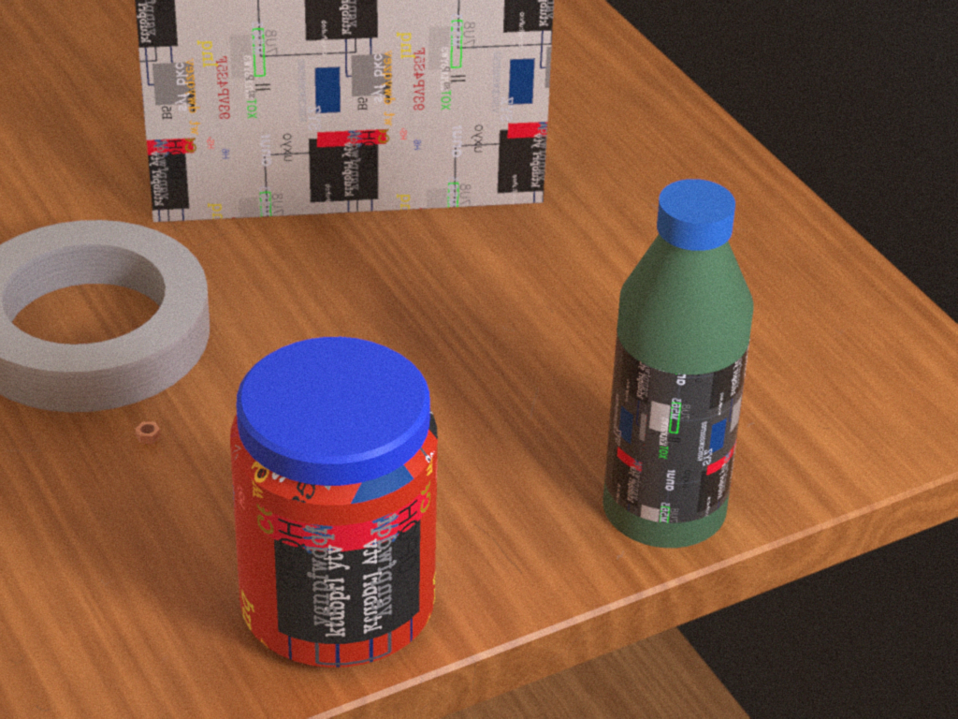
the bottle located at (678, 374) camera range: 90.7 cm
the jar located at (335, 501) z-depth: 84.7 cm
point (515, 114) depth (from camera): 112.4 cm
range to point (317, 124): 111.3 cm
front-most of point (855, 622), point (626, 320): Point (626, 320)
